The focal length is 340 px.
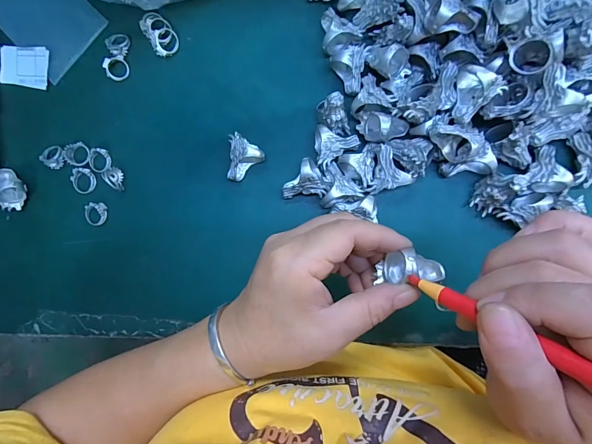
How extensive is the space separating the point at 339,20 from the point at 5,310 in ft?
1.343

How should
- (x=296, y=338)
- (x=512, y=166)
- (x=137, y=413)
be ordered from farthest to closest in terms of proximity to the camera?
1. (x=512, y=166)
2. (x=137, y=413)
3. (x=296, y=338)

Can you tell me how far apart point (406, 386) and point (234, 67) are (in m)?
0.287

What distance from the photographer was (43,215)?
30.8cm

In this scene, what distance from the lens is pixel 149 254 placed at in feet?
1.005

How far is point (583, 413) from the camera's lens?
0.136 m

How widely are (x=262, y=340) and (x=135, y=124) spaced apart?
0.767ft

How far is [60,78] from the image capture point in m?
0.305

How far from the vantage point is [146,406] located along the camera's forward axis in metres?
0.200

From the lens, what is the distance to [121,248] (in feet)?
1.008

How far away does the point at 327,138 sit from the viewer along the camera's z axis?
27.1 centimetres

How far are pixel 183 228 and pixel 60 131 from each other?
0.499ft

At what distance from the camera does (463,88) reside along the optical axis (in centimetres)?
26.1

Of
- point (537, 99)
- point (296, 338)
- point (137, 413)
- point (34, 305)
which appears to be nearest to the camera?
point (296, 338)

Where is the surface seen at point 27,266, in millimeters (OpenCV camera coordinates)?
(-265, 44, 314)

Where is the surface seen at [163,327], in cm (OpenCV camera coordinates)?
(-12.3, 9.7, 30.1)

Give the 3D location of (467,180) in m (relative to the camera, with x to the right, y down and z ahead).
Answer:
(0.139, -0.034, 0.288)

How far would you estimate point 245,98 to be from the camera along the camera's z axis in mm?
301

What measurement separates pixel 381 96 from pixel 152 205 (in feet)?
0.721

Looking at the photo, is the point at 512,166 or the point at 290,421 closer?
the point at 290,421

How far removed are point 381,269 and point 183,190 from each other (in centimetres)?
18.8

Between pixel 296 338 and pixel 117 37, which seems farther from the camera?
pixel 117 37

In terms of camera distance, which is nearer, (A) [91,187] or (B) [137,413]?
(B) [137,413]
